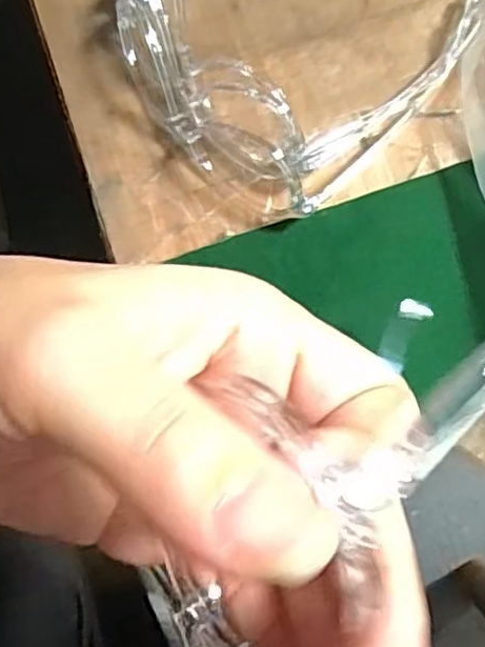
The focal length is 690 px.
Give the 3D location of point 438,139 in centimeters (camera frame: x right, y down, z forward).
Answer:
(9.7, -9.2, 32.7)

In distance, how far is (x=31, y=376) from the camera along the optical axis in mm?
114

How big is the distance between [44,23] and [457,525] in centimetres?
31.1

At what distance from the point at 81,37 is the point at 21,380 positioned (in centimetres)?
29.0

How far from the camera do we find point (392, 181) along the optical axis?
0.329 m

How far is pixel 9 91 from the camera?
2.245ft

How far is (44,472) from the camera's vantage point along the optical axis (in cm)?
15.7

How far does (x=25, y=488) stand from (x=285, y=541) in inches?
3.12

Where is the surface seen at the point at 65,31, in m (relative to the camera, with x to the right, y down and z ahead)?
(-0.093, -0.154, 0.355)

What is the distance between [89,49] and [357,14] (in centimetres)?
14.1

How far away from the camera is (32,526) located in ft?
0.542

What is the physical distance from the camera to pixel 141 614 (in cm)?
43.2

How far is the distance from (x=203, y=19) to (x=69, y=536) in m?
0.272

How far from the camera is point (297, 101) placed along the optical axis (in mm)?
334

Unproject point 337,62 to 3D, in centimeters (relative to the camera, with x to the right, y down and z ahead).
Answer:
(4.8, -13.4, 33.7)

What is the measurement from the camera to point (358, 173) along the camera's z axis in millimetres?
316

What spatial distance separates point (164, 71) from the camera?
0.324m
